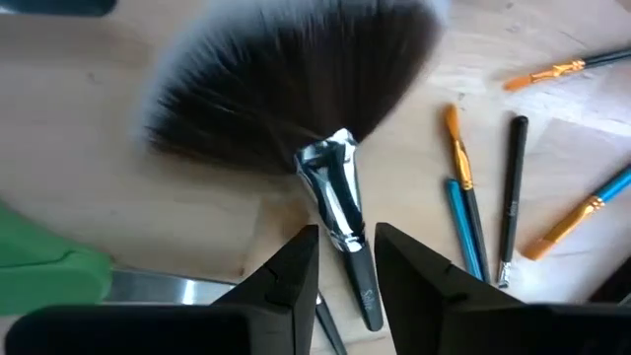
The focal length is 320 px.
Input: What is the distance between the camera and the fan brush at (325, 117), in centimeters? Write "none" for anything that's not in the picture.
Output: About 8.8 cm.
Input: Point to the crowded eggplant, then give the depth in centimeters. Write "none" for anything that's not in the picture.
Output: none
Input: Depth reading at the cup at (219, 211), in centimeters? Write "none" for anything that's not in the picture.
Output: none
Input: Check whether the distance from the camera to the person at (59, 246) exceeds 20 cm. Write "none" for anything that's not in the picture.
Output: none
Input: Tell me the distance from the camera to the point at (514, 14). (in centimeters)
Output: About 9.6 cm.
